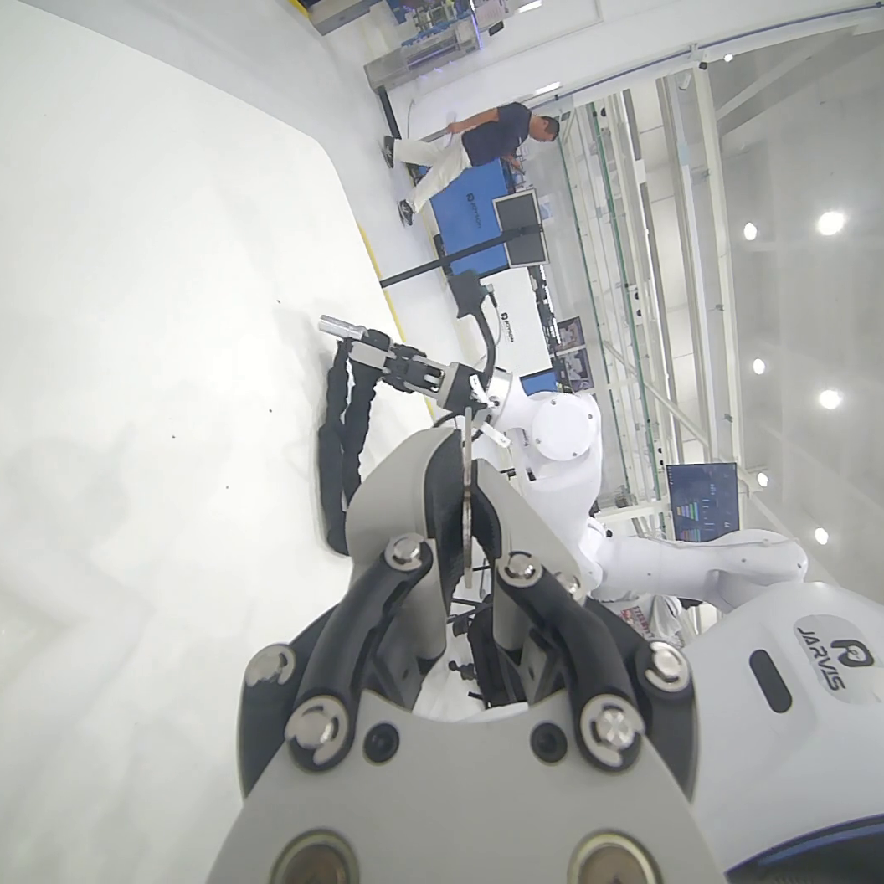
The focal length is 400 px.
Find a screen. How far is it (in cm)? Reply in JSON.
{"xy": [705, 501], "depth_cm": 386.5}
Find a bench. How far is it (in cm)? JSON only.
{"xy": [103, 249], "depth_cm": 24.2}
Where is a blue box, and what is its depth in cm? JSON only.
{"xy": [461, 223], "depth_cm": 419.1}
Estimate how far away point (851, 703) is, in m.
0.32
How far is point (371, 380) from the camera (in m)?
0.46
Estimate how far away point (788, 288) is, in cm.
386.2
